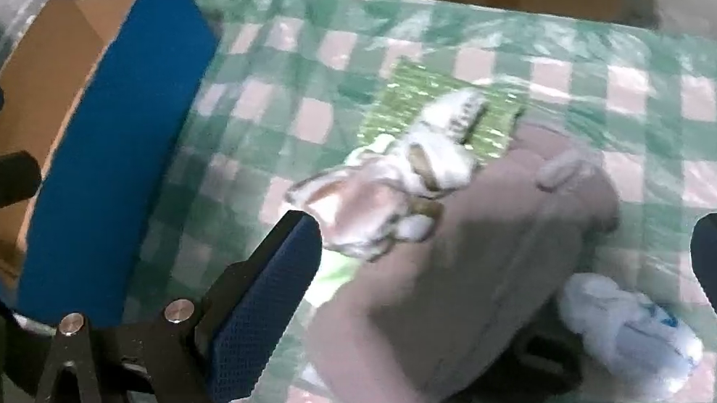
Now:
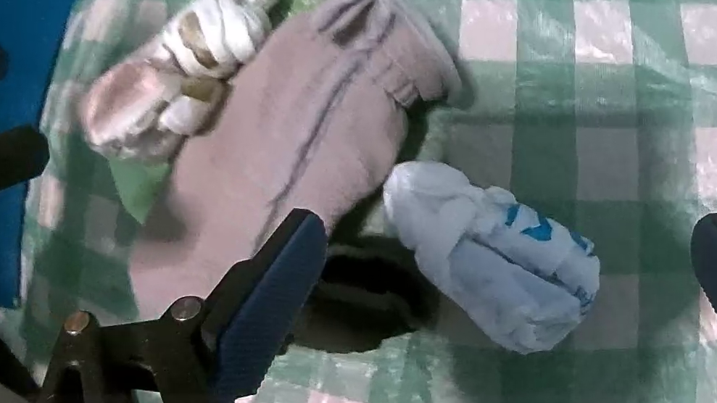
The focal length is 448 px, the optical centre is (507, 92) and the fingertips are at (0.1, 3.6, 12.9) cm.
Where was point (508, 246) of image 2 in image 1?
[653, 331]
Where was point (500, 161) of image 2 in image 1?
[630, 274]
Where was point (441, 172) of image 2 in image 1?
[604, 282]
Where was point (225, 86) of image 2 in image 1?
[444, 207]
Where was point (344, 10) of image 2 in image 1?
[561, 170]
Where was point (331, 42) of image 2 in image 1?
[545, 189]
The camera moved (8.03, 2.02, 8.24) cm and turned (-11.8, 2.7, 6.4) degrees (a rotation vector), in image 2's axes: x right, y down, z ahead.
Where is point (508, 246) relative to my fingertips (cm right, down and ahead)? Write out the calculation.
Match in image 1: (653, 331)
Lens distortion: too large to triangulate
Depth ≈ 15.2 cm
Right of the camera ≈ 0.0 cm
Down from the camera ≈ 5.5 cm
From the fingertips = (right, down, depth) - fingertips = (0.0, 5.5, 15.2) - (0.1, 3.6, 12.9) = (-0.1, 1.9, 2.3) cm
Between the fingers? no
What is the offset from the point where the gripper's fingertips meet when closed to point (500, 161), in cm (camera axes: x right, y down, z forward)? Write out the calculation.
Match in image 1: (630, 274)
Lens distortion: too large to triangulate
Depth ≈ 20.8 cm
Right of the camera = (x - centre x) × depth / focal length = (500 - 507) × 20.8 / 448 = -0.3 cm
Down from the camera = (y - centre y) × depth / focal length = (161 - 92) × 20.8 / 448 = 3.2 cm
From the fingertips = (right, down, depth) - fingertips = (-0.3, 3.2, 20.8) - (0.1, 3.6, 12.9) = (-0.4, -0.4, 7.9) cm
Between the fingers? no
